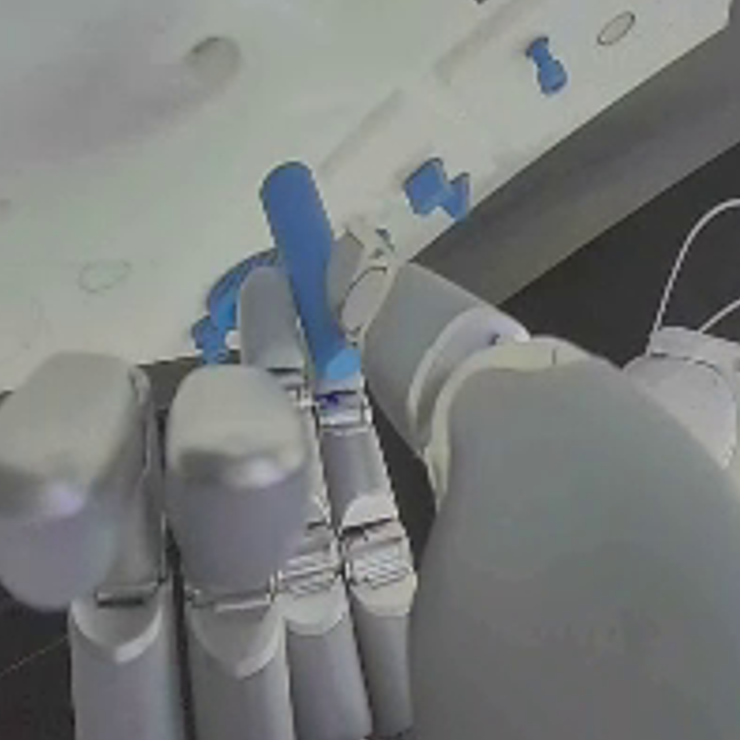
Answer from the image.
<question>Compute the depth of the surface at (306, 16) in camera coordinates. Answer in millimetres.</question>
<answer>About 154 millimetres.</answer>
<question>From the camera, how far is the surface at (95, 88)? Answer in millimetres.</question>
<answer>About 135 millimetres.</answer>
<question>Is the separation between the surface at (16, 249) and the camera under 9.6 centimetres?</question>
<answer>No.</answer>
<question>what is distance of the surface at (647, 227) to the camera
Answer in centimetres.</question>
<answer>About 64.6 centimetres.</answer>
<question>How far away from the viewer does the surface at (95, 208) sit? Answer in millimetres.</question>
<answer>About 176 millimetres.</answer>
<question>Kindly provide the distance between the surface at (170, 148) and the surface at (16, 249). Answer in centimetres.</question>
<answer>About 6.5 centimetres.</answer>
